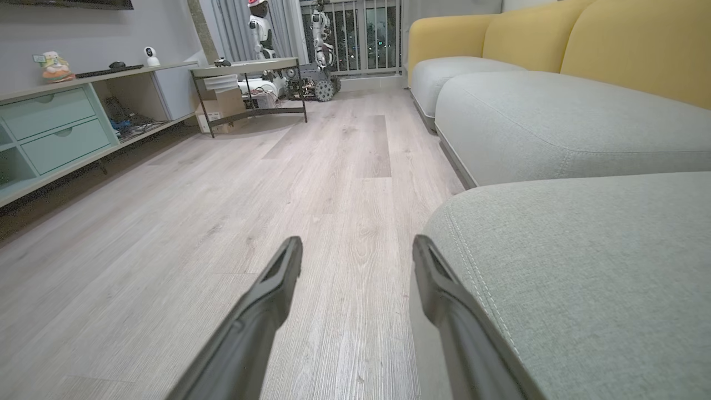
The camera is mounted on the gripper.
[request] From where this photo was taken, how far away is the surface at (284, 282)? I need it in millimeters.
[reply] 96 mm
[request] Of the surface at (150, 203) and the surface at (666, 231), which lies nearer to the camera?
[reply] the surface at (666, 231)
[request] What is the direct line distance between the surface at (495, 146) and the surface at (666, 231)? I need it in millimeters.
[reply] 527 mm
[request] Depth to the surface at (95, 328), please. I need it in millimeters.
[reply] 663 mm
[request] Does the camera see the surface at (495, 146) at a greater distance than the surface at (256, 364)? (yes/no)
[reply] yes
